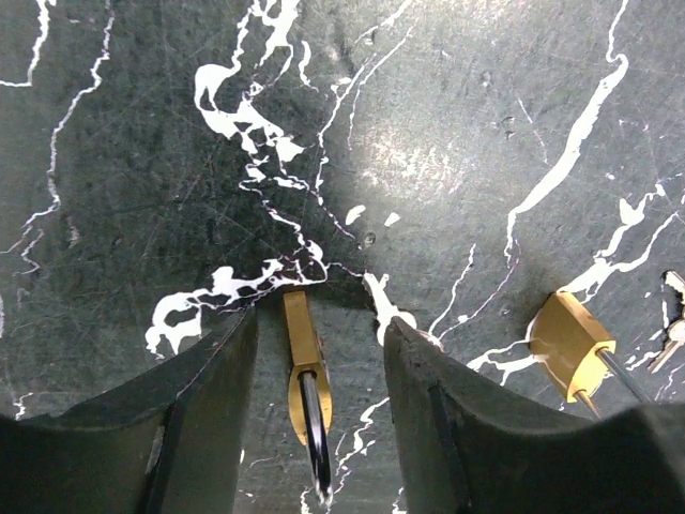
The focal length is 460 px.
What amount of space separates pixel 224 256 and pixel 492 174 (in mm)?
82

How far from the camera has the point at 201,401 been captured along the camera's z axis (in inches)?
3.27

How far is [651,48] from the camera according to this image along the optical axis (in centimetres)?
12.4

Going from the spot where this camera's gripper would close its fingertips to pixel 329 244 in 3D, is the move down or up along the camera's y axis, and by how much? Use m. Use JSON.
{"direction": "up", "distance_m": 0.023}

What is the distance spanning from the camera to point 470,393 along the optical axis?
0.08 m

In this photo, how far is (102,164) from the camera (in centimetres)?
11.2

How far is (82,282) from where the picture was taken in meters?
0.13

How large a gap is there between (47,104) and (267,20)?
5.3 centimetres

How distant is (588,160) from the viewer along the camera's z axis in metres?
0.14

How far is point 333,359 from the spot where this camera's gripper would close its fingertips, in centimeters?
2.7

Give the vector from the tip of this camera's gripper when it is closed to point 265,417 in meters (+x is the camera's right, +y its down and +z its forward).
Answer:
(-0.022, 0.044, 0.031)

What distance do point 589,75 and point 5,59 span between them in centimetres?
14.1

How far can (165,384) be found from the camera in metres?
0.08

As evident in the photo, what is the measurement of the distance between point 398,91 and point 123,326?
10.7 cm

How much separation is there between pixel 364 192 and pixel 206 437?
7.6 centimetres

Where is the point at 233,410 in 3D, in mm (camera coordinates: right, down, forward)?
(-27, 37, 111)

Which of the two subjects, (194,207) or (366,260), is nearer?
(194,207)

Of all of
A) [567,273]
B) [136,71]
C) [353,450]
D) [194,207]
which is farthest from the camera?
[353,450]

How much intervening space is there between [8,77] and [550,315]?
0.578 feet

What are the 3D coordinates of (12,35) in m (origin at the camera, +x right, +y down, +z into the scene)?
(-0.069, -0.046, 0.094)

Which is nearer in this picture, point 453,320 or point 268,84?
point 268,84

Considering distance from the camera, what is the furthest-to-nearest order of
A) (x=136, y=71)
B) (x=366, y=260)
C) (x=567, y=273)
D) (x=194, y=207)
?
(x=567, y=273)
(x=366, y=260)
(x=194, y=207)
(x=136, y=71)

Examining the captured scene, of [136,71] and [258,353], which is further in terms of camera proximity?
[258,353]

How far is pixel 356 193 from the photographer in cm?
13.1

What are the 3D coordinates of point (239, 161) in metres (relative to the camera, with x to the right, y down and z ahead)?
(-0.027, -0.025, 0.119)

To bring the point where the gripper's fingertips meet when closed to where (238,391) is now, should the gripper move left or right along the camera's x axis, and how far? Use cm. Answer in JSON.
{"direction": "left", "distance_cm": 1.9}

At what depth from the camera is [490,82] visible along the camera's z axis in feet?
0.40
